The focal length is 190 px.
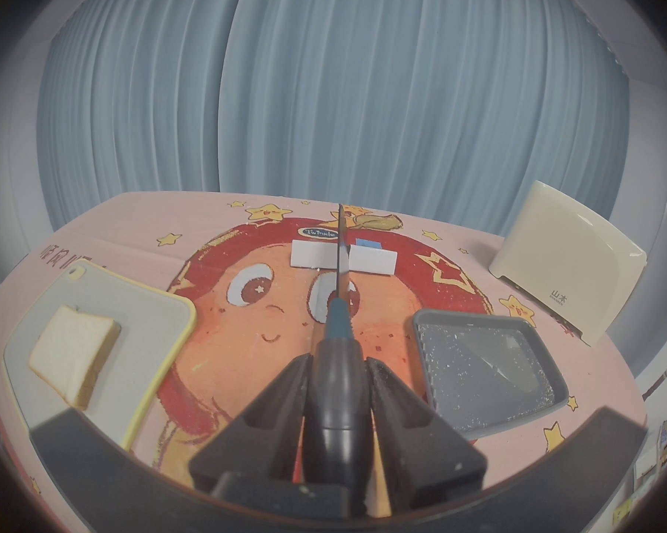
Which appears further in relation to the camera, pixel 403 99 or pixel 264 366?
pixel 403 99

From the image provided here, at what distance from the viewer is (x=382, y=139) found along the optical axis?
0.729m

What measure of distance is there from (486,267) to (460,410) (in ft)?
0.871

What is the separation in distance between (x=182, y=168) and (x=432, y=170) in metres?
1.256

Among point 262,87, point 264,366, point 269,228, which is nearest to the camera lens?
point 264,366

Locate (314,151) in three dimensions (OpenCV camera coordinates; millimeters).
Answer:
(-86, -511, 771)

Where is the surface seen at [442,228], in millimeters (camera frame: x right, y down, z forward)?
(244, -84, 389)

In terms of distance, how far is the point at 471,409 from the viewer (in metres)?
0.093

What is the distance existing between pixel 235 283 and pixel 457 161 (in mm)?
1093

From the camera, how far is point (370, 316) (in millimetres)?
165

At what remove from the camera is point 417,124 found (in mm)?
679

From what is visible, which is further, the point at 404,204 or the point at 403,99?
the point at 404,204

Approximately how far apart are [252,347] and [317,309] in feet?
0.203

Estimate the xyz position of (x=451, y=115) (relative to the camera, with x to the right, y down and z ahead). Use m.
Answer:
(0.519, -0.665, 0.619)

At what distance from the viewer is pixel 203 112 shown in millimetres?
613

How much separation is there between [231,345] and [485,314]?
9.13 inches

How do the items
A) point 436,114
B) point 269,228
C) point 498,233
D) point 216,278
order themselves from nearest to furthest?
point 216,278, point 269,228, point 436,114, point 498,233

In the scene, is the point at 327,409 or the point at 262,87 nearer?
the point at 327,409

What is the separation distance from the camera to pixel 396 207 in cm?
91.5

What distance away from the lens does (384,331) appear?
0.153 meters

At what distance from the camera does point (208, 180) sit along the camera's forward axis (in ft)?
2.652

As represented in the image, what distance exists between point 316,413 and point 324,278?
5.72 inches

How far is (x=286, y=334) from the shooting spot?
0.459 feet
